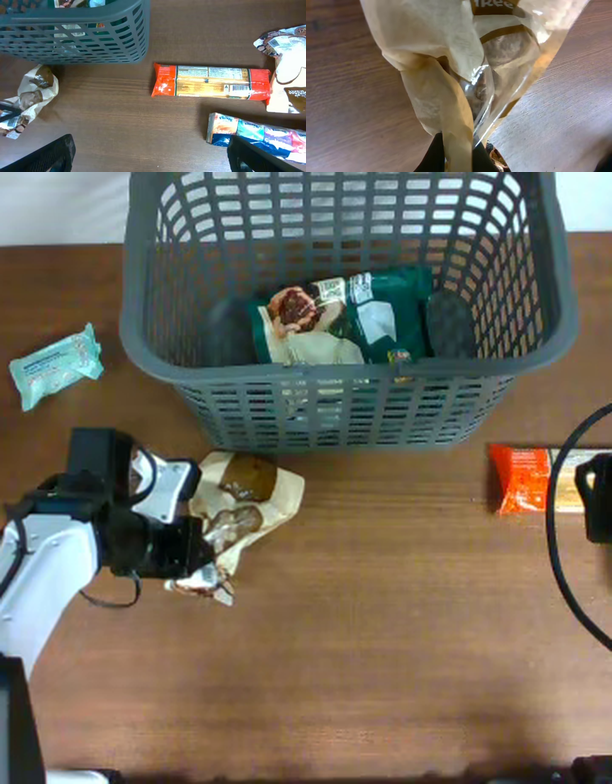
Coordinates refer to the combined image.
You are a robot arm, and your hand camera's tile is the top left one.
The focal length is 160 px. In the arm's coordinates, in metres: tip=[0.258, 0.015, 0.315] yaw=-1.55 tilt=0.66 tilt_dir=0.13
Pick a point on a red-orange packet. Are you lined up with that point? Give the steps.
Red-orange packet: at (210, 82)
Spot straight below the gripper: (162, 127)
Error right in the image ≈ 0.123 m
Error up in the image ≈ 0.109 m
Image right, in the arm's axes = (cos(yaw), sin(yaw)) = (cos(-1.55), sin(-1.55)) = (0.021, -1.000)
Image up, in the arm's axes = (-sin(yaw), cos(yaw)) = (1.000, 0.021)
Move = error right * image right + error up * image up = 0.123 * (0.021, -1.000) + 0.109 * (1.000, 0.021) = (0.112, -0.121) m
Goal = tip + move = (0.258, 0.015) + (0.112, -0.121) = (0.370, -0.106) m
Distance to move = sqrt(0.112^2 + (-0.121)^2) = 0.165 m
Lined up (within 0.02 m)? 0.165 >= 0.02, so no
